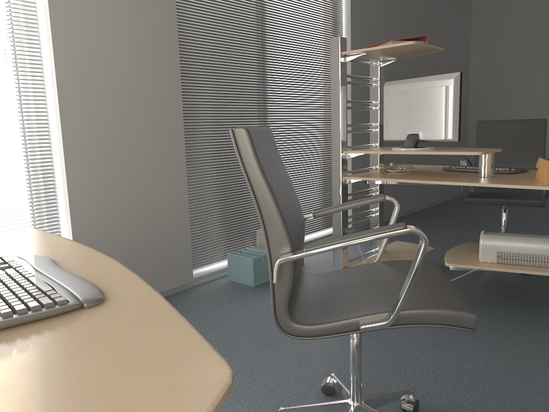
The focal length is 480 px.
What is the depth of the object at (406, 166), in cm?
337.5
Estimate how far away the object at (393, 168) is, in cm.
321.7
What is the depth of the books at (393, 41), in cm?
288.5
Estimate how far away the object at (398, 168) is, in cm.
311.1
